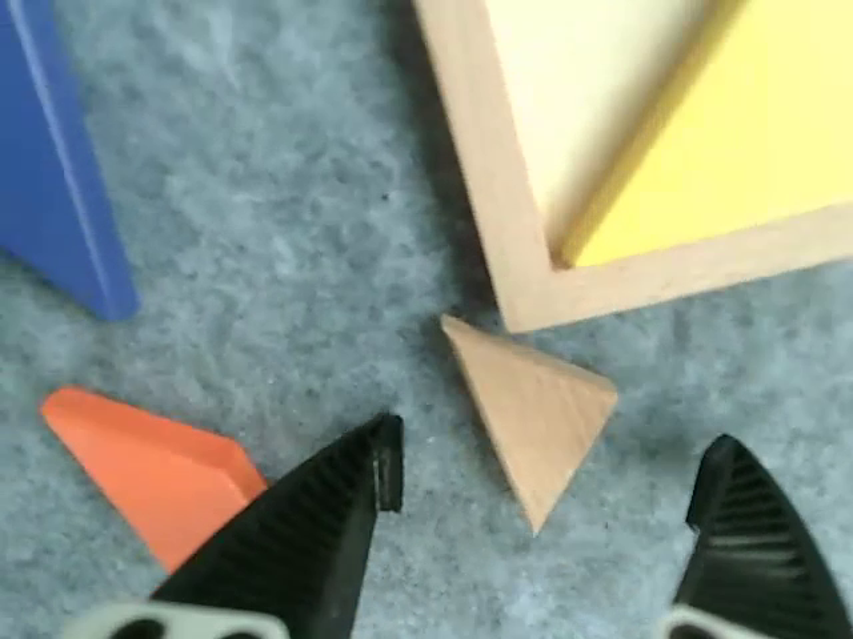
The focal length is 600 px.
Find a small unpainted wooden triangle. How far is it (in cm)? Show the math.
Position in the image: (543, 406)
Opposite edges: (486, 425), (599, 377)
Apparent size = √((599 - 486)² + (425 - 377)²) = 123 px
True size ≈ 2.3 cm
Distance = focal length · true size / apparent size = 600 · 2.3 / 123 = 11.2 cm
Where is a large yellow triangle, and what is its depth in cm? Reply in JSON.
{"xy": [744, 140], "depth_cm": 9.0}
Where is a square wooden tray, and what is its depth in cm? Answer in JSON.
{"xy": [547, 80], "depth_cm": 9.2}
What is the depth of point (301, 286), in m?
0.106
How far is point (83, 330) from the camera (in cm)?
10.9
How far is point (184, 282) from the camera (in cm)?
10.6
